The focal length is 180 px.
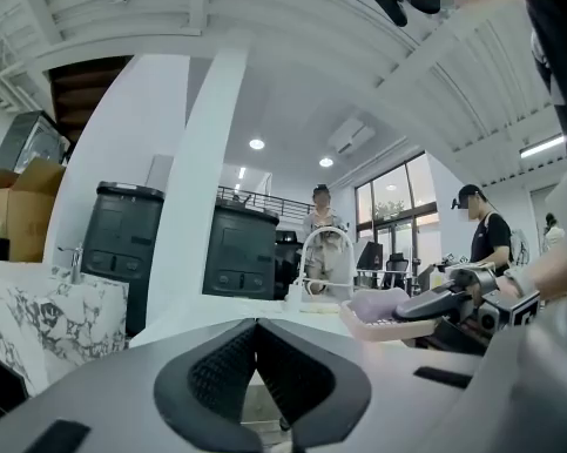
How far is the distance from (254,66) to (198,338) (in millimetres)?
2035

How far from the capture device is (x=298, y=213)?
6.130 m

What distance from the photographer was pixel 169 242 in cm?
61.5

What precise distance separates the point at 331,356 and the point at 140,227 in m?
1.161

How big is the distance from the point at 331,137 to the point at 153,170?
16.172ft

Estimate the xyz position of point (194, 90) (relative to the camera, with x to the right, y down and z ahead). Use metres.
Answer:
(-1.448, -2.377, 2.359)

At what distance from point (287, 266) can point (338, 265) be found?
657 mm

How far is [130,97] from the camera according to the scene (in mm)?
927

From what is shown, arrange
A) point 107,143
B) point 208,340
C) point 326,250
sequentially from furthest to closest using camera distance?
point 326,250 > point 107,143 > point 208,340

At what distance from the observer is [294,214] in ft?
19.808

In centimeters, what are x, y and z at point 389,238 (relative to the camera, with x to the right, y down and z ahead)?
(343.6, 38.5, 544.7)

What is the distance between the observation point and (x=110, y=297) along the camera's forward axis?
39.9 centimetres

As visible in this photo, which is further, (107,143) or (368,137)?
(368,137)

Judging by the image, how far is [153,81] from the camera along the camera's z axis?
115.9 cm

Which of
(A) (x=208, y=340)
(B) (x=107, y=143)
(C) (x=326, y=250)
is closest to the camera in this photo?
(A) (x=208, y=340)

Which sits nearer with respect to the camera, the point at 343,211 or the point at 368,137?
the point at 368,137

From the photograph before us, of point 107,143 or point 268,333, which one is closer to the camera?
point 268,333

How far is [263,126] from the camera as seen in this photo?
185.52 inches

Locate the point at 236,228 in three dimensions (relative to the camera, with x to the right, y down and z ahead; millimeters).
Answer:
(-287, 11, 1055)

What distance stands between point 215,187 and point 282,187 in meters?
5.684

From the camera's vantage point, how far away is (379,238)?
19.058 feet

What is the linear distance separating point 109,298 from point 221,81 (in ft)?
4.251

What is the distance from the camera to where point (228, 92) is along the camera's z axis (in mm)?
894
